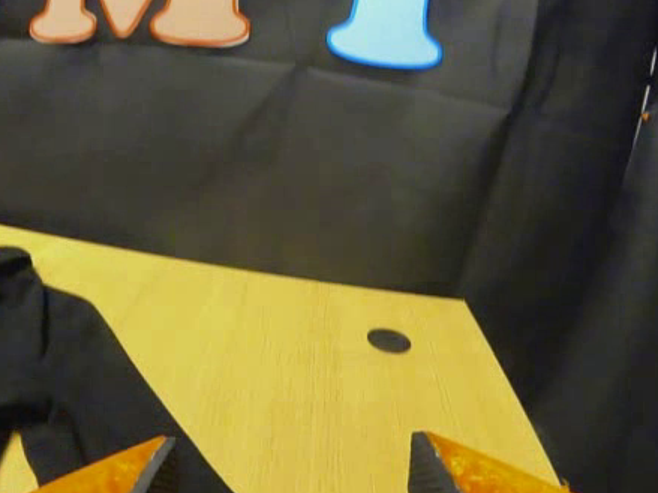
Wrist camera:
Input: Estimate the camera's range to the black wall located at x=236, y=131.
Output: 69.1 cm or so.
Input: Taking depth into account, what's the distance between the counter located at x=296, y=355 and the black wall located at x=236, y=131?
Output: It's about 37.9 cm.
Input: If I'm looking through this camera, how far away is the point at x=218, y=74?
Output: Roughly 66.3 cm from the viewpoint.
